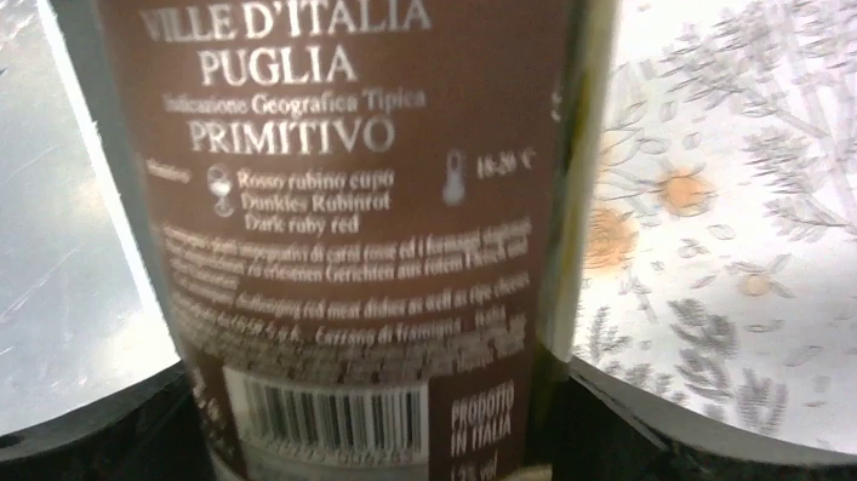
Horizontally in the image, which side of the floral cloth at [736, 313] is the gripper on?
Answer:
left
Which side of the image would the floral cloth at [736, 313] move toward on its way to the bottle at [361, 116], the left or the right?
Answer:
left
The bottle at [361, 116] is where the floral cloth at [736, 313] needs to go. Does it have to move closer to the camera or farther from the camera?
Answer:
closer
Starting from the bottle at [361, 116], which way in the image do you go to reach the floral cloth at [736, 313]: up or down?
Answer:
down
